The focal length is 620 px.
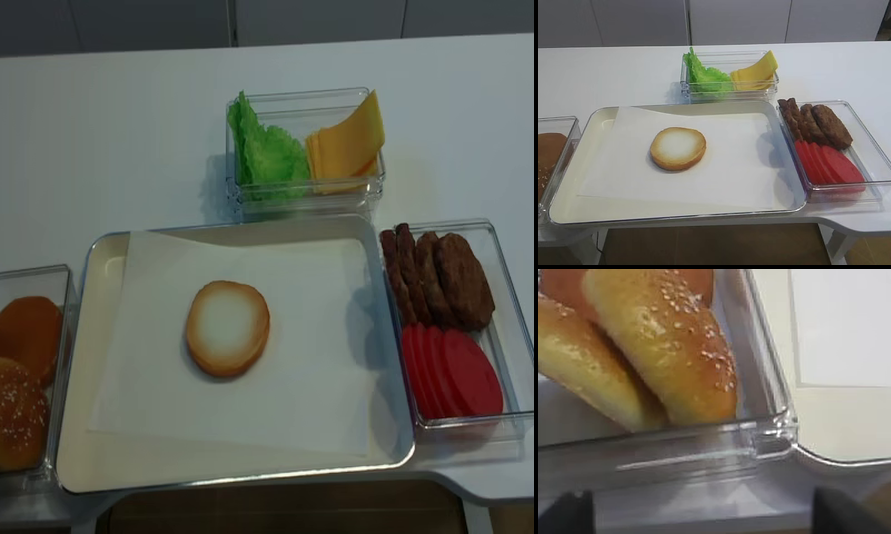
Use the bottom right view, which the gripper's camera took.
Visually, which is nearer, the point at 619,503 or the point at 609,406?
the point at 609,406

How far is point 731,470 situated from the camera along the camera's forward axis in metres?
0.28

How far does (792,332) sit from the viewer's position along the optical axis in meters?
0.34

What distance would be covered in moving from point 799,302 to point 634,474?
0.15m

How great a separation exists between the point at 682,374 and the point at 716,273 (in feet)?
0.46

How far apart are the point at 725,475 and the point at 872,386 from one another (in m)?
0.10

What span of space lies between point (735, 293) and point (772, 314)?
0.03 meters

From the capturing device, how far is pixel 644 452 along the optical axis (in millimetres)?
249

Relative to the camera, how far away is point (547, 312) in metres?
0.24

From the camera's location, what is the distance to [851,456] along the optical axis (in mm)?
292

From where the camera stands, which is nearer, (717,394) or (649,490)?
(717,394)

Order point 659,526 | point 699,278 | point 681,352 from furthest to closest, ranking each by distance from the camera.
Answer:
point 699,278 → point 659,526 → point 681,352

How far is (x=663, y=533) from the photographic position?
10.98 inches

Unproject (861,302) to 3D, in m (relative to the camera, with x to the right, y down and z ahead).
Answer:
(0.084, -0.057, 0.358)

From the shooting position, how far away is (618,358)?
0.24m

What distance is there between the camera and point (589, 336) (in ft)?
0.78

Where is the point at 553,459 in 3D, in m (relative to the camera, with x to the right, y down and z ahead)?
(-0.064, 0.023, 0.244)

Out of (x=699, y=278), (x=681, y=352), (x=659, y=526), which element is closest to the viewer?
(x=681, y=352)

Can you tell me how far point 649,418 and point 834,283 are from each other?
6.80 inches

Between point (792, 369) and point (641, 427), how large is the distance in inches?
4.43

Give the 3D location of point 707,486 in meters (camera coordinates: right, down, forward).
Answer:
(-0.003, 0.040, 0.285)

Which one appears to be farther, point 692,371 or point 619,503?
point 619,503

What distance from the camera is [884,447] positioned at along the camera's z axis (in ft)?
0.99
